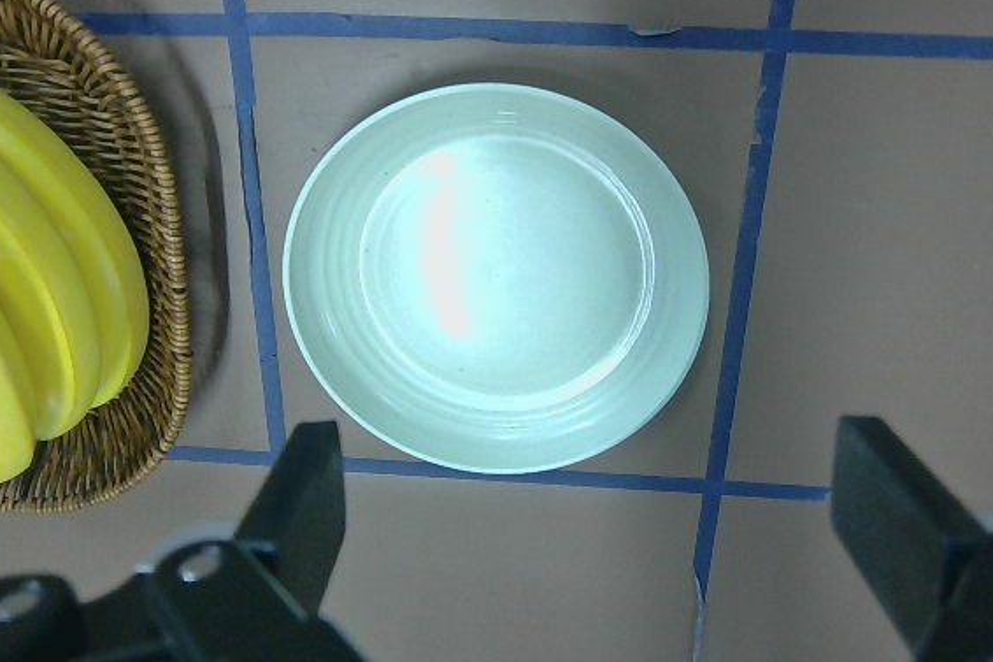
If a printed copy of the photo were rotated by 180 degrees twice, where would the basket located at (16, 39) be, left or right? left
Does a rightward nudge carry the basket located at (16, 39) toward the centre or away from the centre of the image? toward the centre
